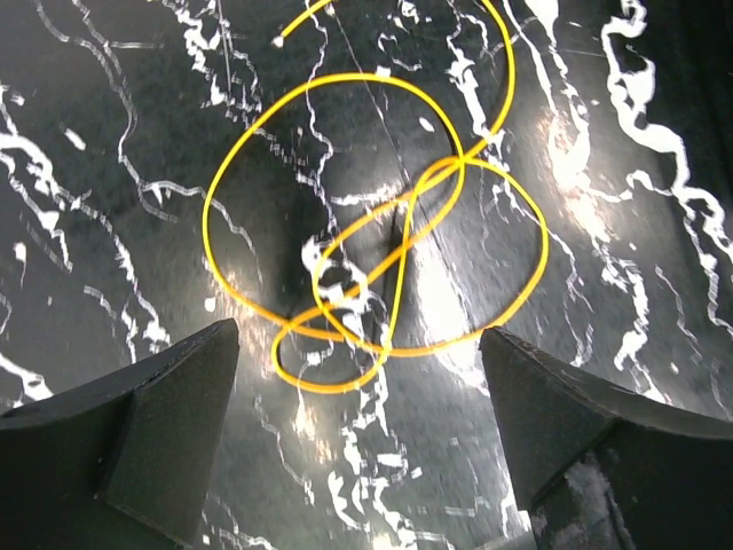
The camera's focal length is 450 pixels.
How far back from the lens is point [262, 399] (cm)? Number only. 22.9
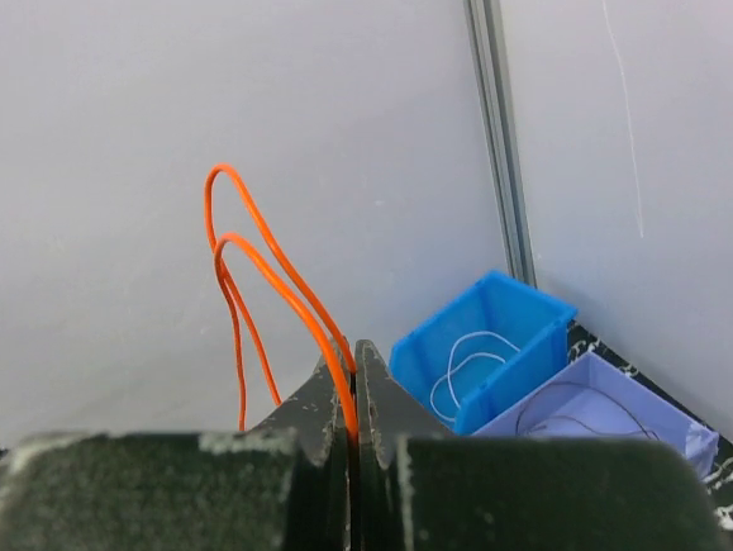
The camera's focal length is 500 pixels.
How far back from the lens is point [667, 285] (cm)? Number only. 55.0
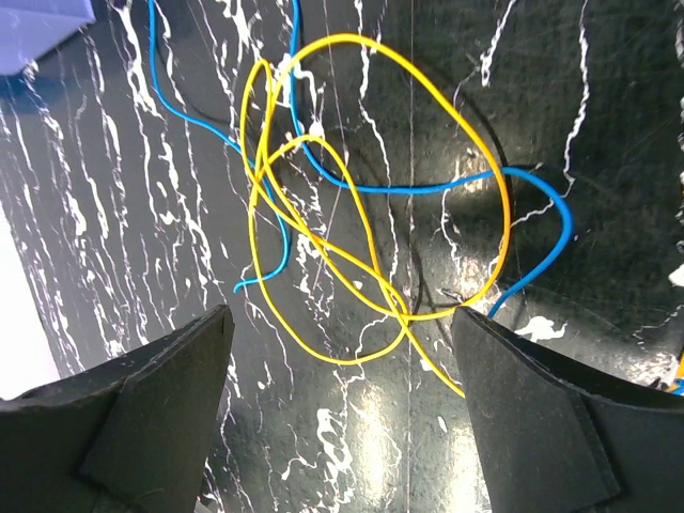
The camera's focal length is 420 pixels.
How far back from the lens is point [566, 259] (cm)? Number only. 14.1
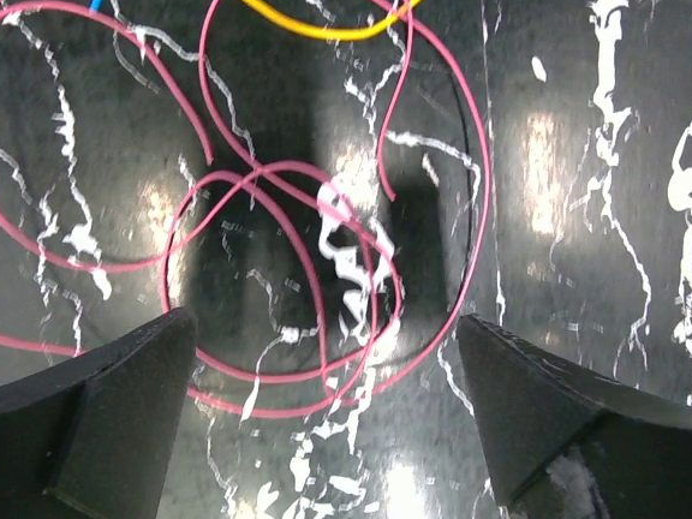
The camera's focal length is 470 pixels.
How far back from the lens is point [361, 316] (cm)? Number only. 17.5
